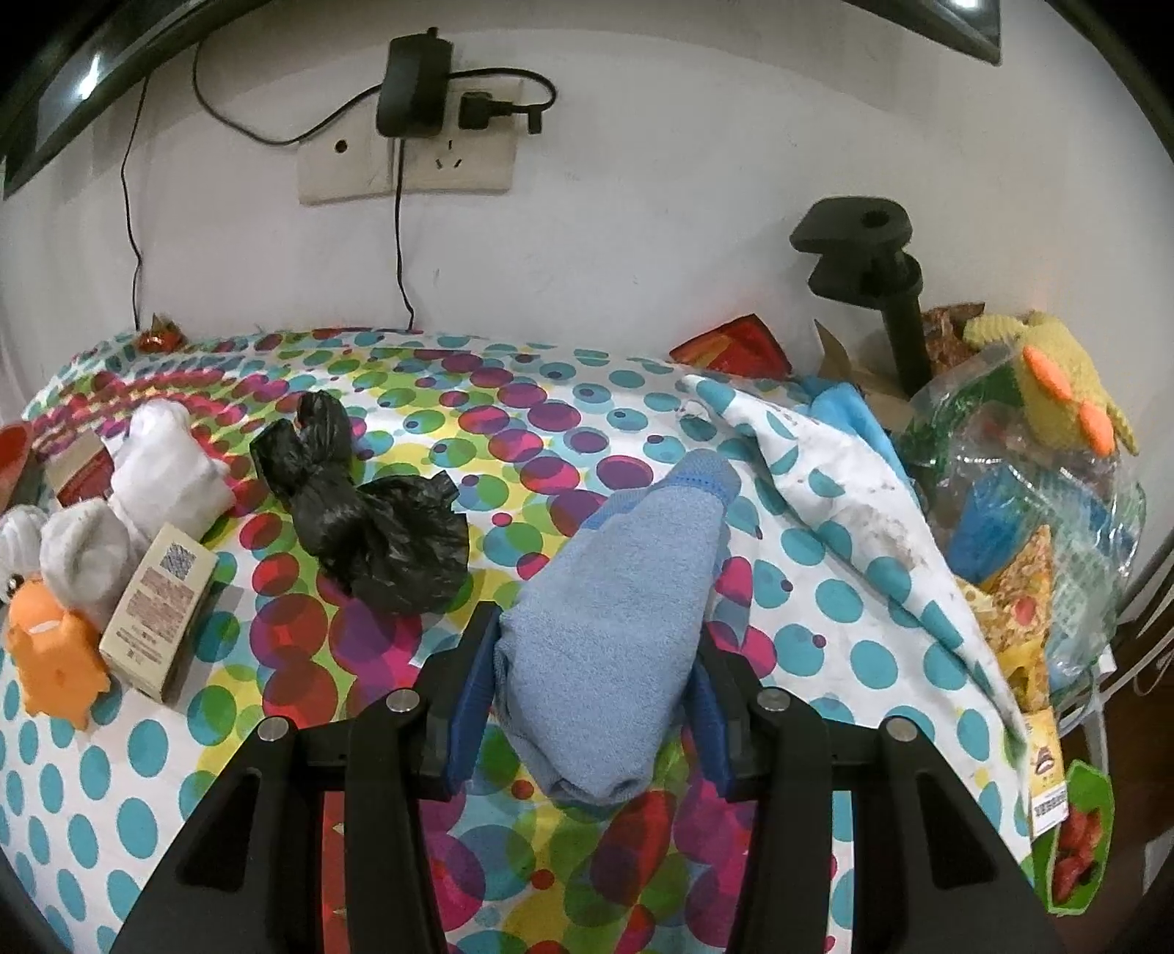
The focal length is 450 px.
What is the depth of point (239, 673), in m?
0.120
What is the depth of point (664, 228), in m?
0.265
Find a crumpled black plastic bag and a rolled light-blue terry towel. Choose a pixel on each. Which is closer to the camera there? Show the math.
Crumpled black plastic bag: at (367, 507), depth ≈ 14.8 cm
Rolled light-blue terry towel: at (624, 588), depth ≈ 10.2 cm
Depths: 10.2 < 14.8
Closer to the camera: rolled light-blue terry towel
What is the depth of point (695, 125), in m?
0.211
